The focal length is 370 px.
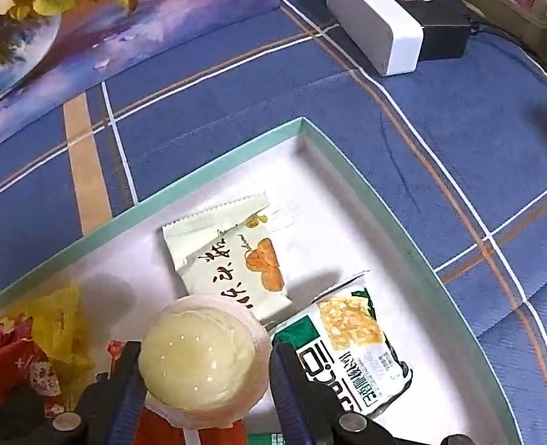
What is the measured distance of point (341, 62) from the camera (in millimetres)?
288

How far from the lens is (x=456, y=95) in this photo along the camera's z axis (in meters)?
0.26

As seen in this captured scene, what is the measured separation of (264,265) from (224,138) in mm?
112

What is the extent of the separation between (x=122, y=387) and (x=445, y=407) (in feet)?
0.56

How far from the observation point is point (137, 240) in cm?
22.8

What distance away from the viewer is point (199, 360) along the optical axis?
100 millimetres

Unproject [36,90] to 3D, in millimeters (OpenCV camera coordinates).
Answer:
(-219, -133, 286)

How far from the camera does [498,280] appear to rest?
199mm

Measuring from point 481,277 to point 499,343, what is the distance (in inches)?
1.62

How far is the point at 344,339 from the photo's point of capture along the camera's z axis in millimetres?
166

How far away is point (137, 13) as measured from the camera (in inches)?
11.12

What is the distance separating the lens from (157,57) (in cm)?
32.0

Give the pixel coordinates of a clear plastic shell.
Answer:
(199,366)

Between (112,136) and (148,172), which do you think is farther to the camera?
(112,136)

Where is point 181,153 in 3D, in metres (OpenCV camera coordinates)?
(-0.066, -0.051, 0.262)

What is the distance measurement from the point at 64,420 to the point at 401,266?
7.09 inches

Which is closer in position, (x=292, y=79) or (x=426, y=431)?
(x=426, y=431)

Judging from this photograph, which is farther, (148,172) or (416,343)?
(148,172)
